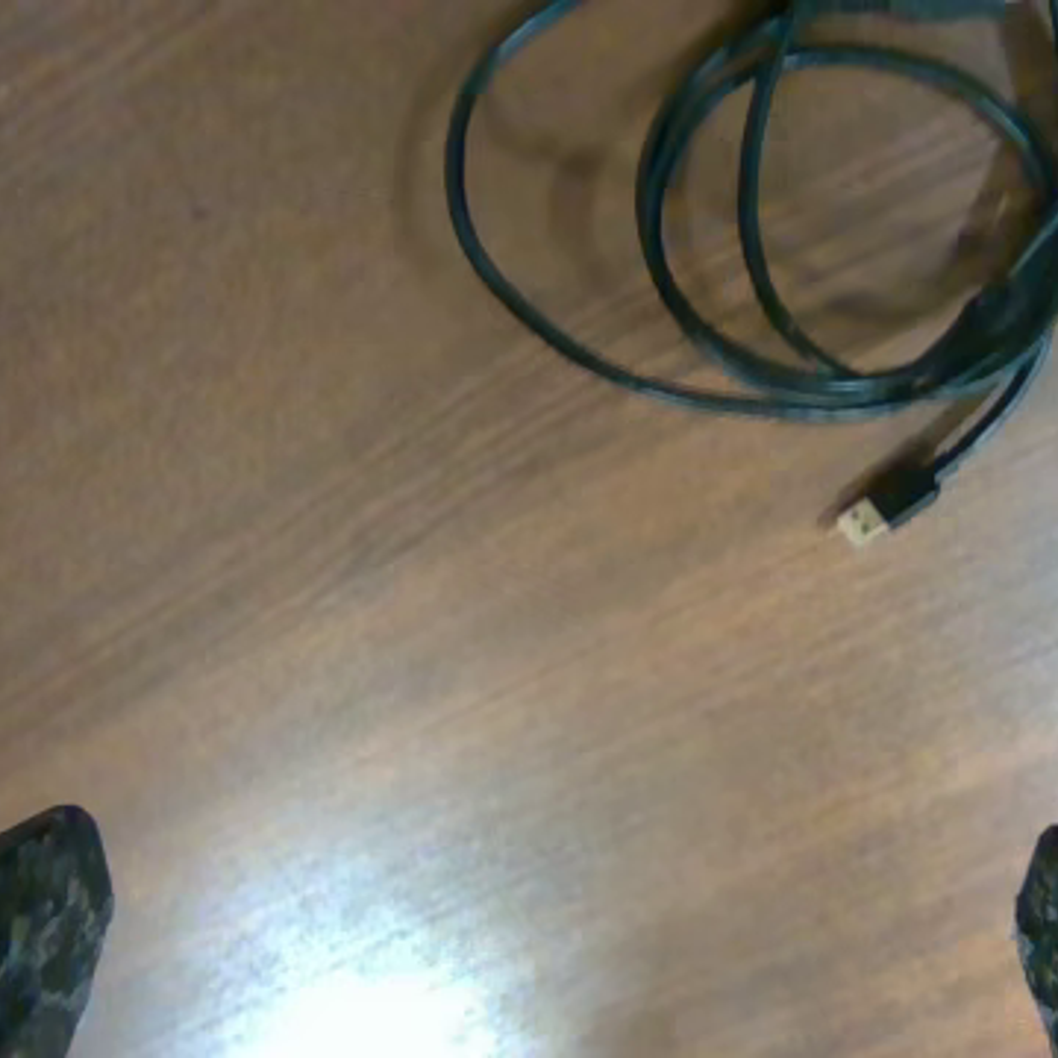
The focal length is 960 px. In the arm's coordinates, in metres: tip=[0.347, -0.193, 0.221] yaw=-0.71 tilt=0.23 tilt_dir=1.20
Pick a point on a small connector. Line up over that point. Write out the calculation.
Small connector: pixel (897, 495)
Spot straight below the gripper: (636, 467)
Gap right in the image: about 0.085 m
Gap up in the image: about -0.007 m
Image right, in the arm's axes = (cos(yaw), sin(yaw)) = (cos(-0.71), sin(-0.71)) = (0.758, -0.652)
Image up, in the arm's axes = (-sin(yaw), cos(yaw)) = (0.652, 0.758)
Move = gap right * image right + gap up * image up = 0.085 * (0.758, -0.652) + (-0.007) * (0.652, 0.758) = (0.060, -0.061) m
Target = tip + move = (0.347, -0.193) + (0.060, -0.061) = (0.407, -0.254) m
Distance to move = sqrt(0.060^2 + (-0.061)^2) = 0.086 m
Lined up to begin with (within 0.02 m)? 0.086 >= 0.02, so no
